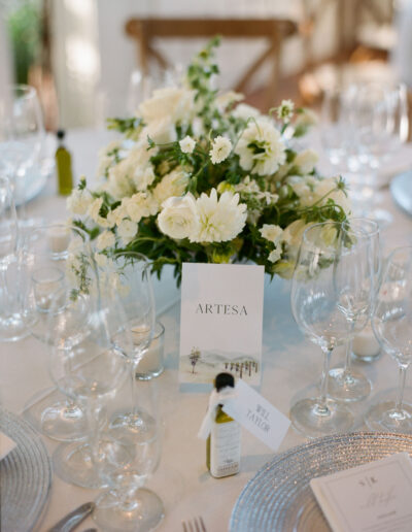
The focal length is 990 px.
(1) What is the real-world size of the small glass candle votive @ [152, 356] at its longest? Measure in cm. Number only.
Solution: 6.7
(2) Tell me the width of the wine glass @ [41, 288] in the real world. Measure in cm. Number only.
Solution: 7.7
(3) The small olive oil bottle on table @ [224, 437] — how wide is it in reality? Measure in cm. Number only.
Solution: 3.1
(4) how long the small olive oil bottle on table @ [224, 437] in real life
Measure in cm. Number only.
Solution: 10.5
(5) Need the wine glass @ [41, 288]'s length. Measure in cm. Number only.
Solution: 24.3
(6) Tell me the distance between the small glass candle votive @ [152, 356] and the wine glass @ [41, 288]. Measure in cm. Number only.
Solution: 15.1
